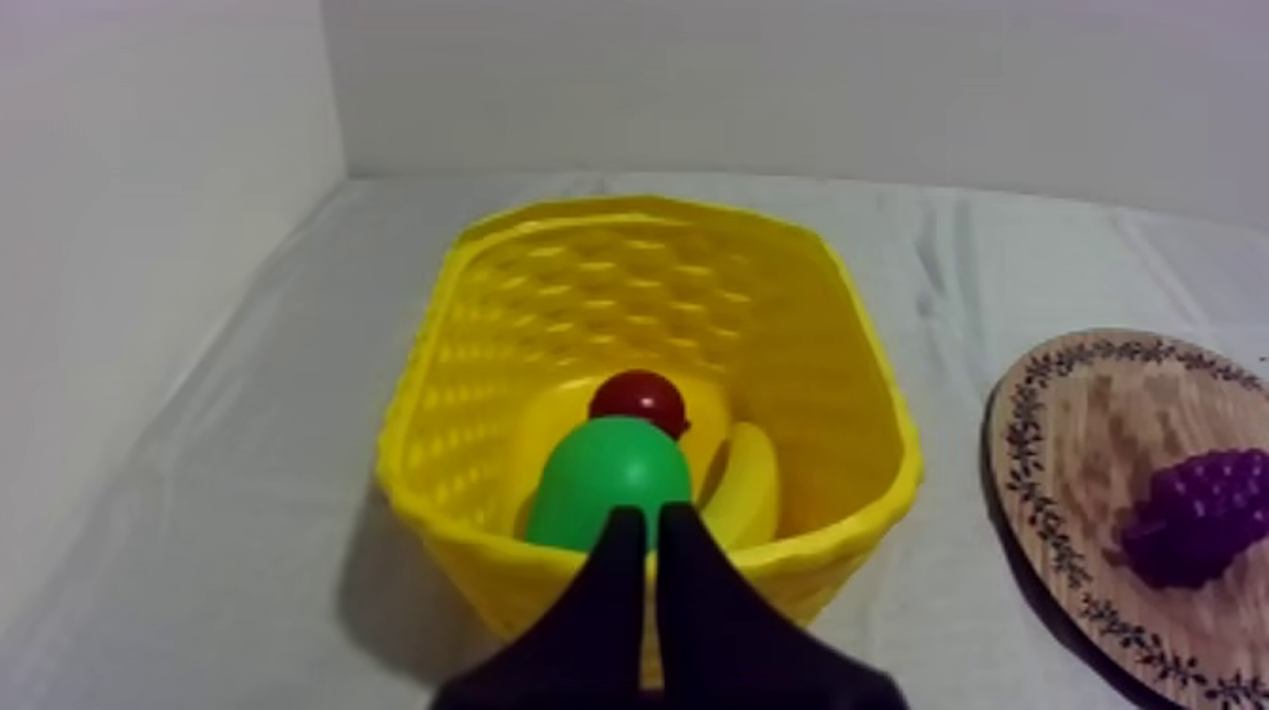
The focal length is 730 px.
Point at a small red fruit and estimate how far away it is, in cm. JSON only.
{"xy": [637, 393], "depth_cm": 36.5}
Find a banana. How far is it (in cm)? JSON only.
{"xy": [743, 507], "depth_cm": 31.6}
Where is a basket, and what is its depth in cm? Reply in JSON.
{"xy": [597, 287], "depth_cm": 41.3}
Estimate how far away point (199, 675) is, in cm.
28.1
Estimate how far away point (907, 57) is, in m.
0.60
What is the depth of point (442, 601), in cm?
32.0
